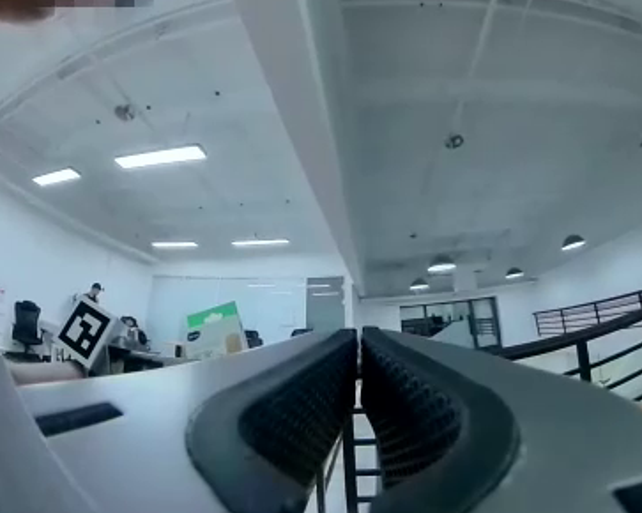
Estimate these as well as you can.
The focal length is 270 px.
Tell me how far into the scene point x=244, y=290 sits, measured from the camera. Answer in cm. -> 663.2 cm
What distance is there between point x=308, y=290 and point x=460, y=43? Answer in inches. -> 222.4 in
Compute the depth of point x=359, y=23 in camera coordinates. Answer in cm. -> 173.4 cm
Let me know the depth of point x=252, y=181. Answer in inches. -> 179.7 in
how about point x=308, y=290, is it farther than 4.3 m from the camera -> yes
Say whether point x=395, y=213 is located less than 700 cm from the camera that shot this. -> yes
